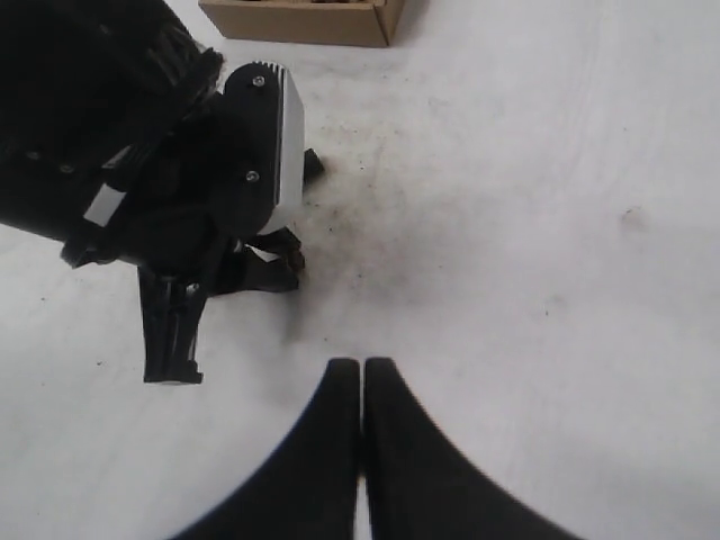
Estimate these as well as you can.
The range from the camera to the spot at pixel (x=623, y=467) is 27 cm.
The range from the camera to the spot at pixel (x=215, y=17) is 44 cm.
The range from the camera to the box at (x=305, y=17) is 41 cm.
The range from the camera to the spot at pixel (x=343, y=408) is 9 cm.
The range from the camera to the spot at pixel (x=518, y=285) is 32 cm.
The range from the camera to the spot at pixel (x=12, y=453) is 36 cm.
